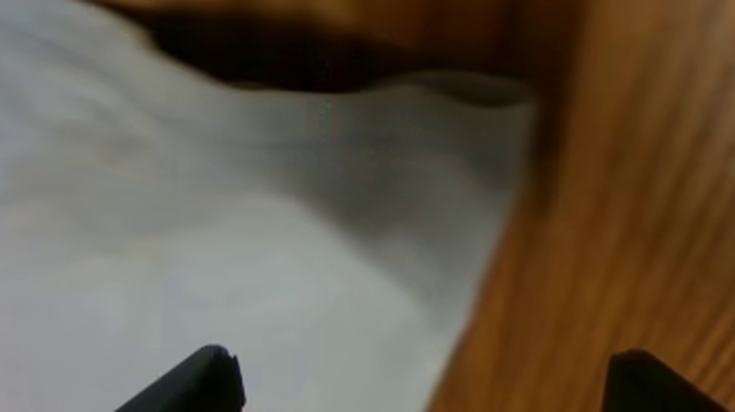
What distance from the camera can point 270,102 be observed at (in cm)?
11.1

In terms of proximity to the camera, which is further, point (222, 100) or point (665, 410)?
point (222, 100)

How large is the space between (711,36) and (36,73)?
0.360 feet

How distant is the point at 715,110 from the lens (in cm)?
9.1

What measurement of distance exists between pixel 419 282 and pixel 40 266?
88mm

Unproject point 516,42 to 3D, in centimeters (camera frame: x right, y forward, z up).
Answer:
(2.1, 9.2, 2.3)

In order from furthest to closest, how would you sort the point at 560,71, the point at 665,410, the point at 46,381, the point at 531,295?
1. the point at 46,381
2. the point at 531,295
3. the point at 560,71
4. the point at 665,410

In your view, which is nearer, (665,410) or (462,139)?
(665,410)

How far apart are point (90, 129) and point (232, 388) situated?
5.8 centimetres

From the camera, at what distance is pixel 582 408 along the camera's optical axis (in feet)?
0.473

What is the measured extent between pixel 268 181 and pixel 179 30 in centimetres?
3.1

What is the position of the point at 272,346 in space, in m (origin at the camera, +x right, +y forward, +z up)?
(-0.021, 0.156, -0.031)

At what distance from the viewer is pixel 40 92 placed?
0.123 metres

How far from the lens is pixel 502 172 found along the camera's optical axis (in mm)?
108

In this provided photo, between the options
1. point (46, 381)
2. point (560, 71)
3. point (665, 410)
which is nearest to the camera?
point (665, 410)

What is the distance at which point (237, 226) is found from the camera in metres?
0.133

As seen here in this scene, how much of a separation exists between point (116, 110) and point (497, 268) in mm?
74

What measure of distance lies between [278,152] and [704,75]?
69 mm

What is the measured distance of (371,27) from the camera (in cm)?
9.7

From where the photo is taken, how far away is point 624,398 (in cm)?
8.7

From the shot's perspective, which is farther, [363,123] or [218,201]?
[218,201]

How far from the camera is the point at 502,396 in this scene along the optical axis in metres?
0.148

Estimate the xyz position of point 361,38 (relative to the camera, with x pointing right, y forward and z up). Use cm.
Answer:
(-0.1, 9.9, 2.5)
